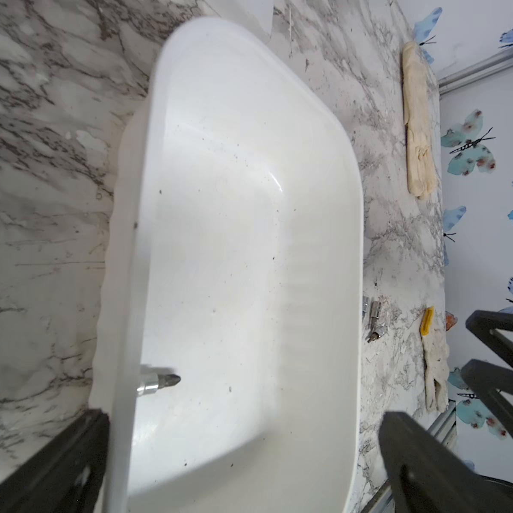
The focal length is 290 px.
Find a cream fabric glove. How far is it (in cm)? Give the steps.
Pixel: (416, 133)
Opposite edges: (414, 41), (424, 200)
Apparent size = √((424 − 414)² + (200 − 41)²) = 159 px
Physical size ≈ 26.7 cm
Depth = focal length × physical size / apparent size = 290 × 26.7 / 159 = 48.7 cm
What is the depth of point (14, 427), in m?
0.117
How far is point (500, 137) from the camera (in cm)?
64.3
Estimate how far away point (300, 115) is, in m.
0.172
